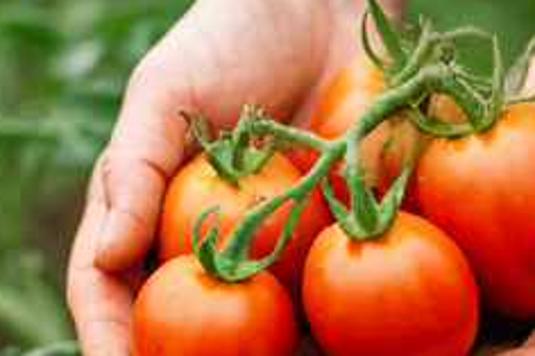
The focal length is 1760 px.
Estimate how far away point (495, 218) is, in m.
0.578
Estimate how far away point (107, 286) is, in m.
0.608
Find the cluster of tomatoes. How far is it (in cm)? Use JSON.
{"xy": [350, 277], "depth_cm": 56.3}
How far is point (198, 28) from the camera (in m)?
0.648
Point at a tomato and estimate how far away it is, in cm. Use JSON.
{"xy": [506, 205], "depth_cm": 57.5}
